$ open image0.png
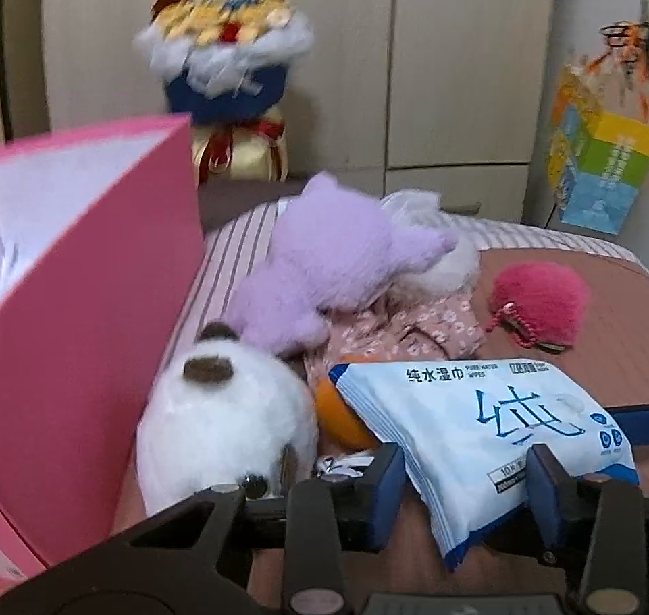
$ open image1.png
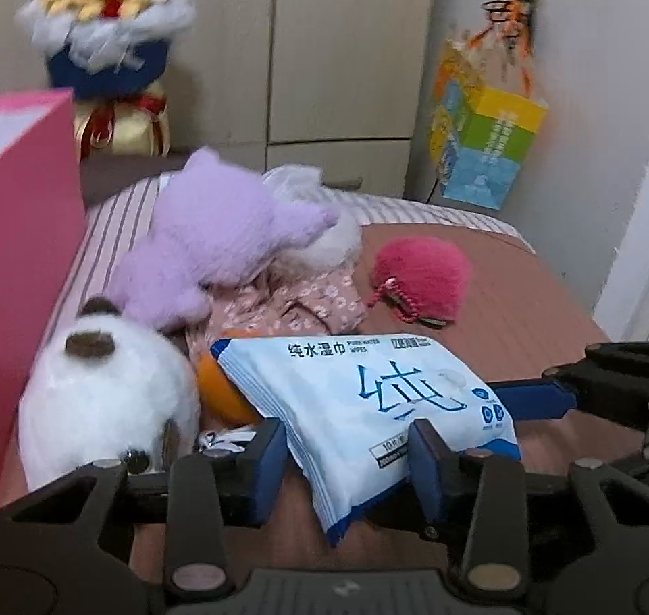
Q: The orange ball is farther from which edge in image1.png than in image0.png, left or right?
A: Right.
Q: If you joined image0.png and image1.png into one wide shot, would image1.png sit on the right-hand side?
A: Yes.
